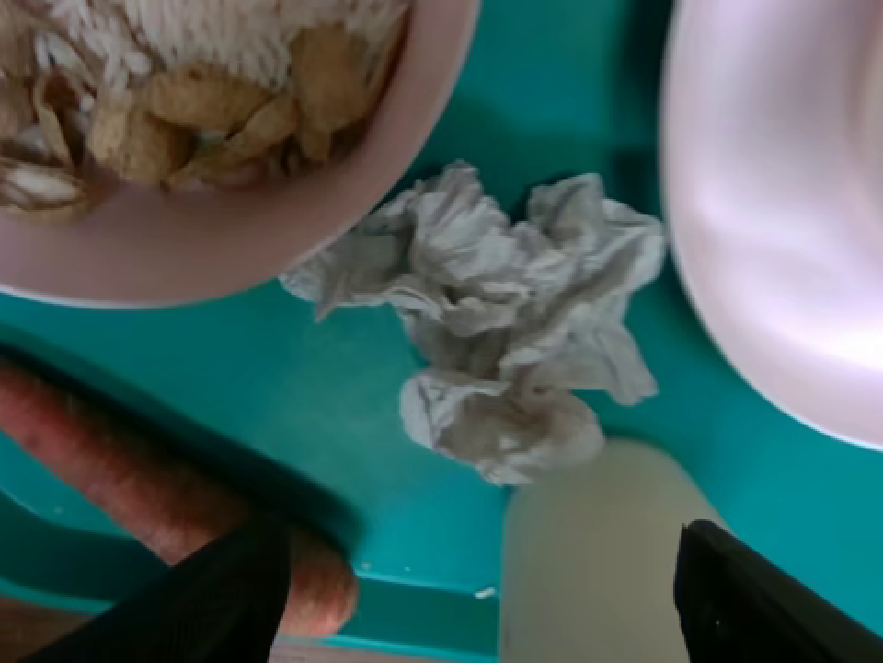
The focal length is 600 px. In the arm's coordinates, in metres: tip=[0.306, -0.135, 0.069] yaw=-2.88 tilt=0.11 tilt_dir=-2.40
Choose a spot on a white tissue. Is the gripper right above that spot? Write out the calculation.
White tissue: at (506, 291)
Going straight down, the gripper lands at: (465, 415)
Gap right in the image ≈ 0.009 m
Gap up in the image ≈ 0.027 m
Image right, in the arm's axes = (cos(yaw), sin(yaw)) = (cos(-2.88), sin(-2.88)) = (-0.966, -0.259)
Image up, in the arm's axes = (-sin(yaw), cos(yaw)) = (0.259, -0.966)
Move = gap right * image right + gap up * image up = 0.009 * (-0.966, -0.259) + 0.027 * (0.259, -0.966) = (-0.002, -0.028) m
Target = tip + move = (0.306, -0.135) + (-0.002, -0.028) = (0.304, -0.163) m
Distance to move = sqrt((-0.002)^2 + (-0.028)^2) = 0.028 m
Lined up (within 0.02 m)? 0.028 >= 0.02, so no
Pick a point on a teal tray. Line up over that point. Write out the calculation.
Teal tray: at (865, 518)
Going straight down, the gripper lands at: (465, 415)
Gap right in the image ≈ 0.135 m
Gap up in the image ≈ -0.066 m
Image right, in the arm's axes = (cos(yaw), sin(yaw)) = (cos(-2.88), sin(-2.88)) = (-0.966, -0.259)
Image up, in the arm's axes = (-sin(yaw), cos(yaw)) = (0.259, -0.966)
Move = gap right * image right + gap up * image up = 0.135 * (-0.966, -0.259) + (-0.066) * (0.259, -0.966) = (-0.148, 0.029) m
Target = tip + move = (0.306, -0.135) + (-0.148, 0.029) = (0.158, -0.106) m
Distance to move = sqrt((-0.148)^2 + 0.029^2) = 0.151 m
Lined up to begin with (within 0.02 m)? 0.151 >= 0.02, so no
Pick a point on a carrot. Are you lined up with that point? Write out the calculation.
Carrot: at (155, 494)
Going straight down, the gripper lands at: (465, 415)
Gap right in the image ≈ -0.080 m
Gap up in the image ≈ -0.030 m
Image right, in the arm's axes = (cos(yaw), sin(yaw)) = (cos(-2.88), sin(-2.88)) = (-0.966, -0.259)
Image up, in the arm's axes = (-sin(yaw), cos(yaw)) = (0.259, -0.966)
Move = gap right * image right + gap up * image up = -0.080 * (-0.966, -0.259) + (-0.030) * (0.259, -0.966) = (0.070, 0.050) m
Target = tip + move = (0.306, -0.135) + (0.070, 0.050) = (0.376, -0.085) m
Distance to move = sqrt(0.070^2 + 0.050^2) = 0.086 m
Lined up (within 0.02 m)? 0.086 >= 0.02, so no
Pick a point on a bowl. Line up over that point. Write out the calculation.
Bowl: at (162, 249)
Going straight down, the gripper lands at: (465, 415)
Gap right in the image ≈ -0.056 m
Gap up in the image ≈ 0.040 m
Image right, in the arm's axes = (cos(yaw), sin(yaw)) = (cos(-2.88), sin(-2.88)) = (-0.966, -0.259)
Image up, in the arm's axes = (-sin(yaw), cos(yaw)) = (0.259, -0.966)
Move = gap right * image right + gap up * image up = -0.056 * (-0.966, -0.259) + 0.040 * (0.259, -0.966) = (0.064, -0.024) m
Target = tip + move = (0.306, -0.135) + (0.064, -0.024) = (0.370, -0.159) m
Distance to move = sqrt(0.064^2 + (-0.024)^2) = 0.068 m
Lined up to begin with (within 0.02 m)? 0.068 >= 0.02, so no
